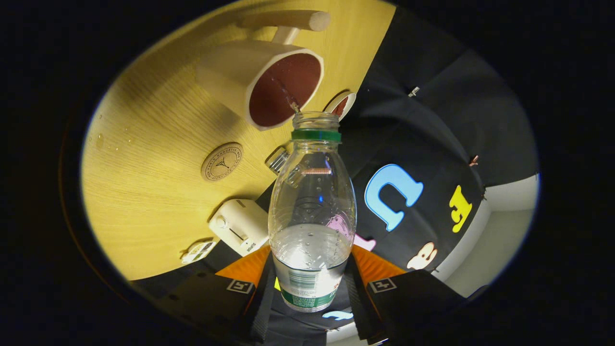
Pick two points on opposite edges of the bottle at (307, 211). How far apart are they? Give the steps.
Physical span ≈ 5.7 cm
Opposite edges: (270, 205), (356, 219)
Apparent span = √((356 - 270)² + (219 - 205)²) = 87 px
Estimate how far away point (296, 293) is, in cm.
9.7
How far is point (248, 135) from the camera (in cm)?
28.8
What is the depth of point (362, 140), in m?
0.745
